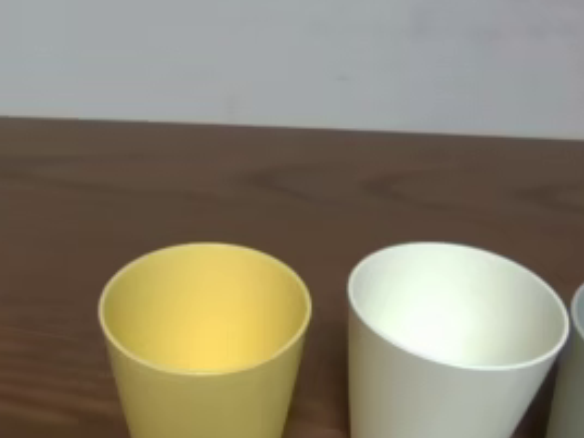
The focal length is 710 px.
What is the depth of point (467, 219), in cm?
46.8
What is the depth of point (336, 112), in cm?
57.3
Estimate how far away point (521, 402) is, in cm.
24.0
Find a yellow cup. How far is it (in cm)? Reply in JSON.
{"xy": [205, 301], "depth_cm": 29.3}
